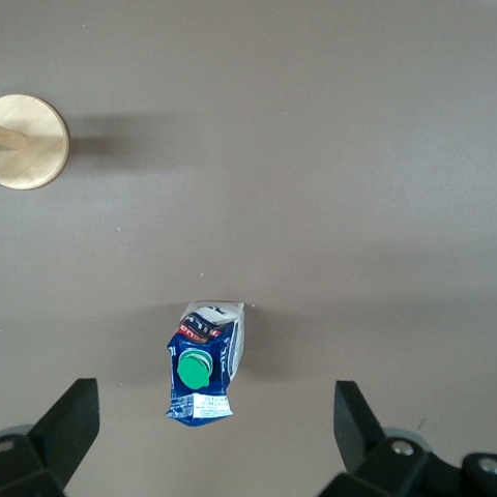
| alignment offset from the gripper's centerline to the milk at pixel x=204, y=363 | left 1 inch, down 2 inches |
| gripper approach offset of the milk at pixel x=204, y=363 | 8 inches |
